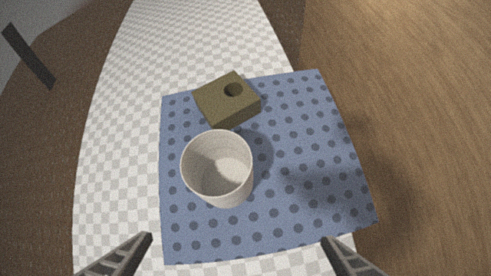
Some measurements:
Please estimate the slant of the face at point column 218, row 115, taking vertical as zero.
~90 degrees
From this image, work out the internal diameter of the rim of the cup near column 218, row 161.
~3.6 inches
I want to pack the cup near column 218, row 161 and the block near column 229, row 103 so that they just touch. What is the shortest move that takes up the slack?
~1.6 inches
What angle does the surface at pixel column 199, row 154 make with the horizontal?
~88 degrees
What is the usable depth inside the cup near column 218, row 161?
~3.5 inches
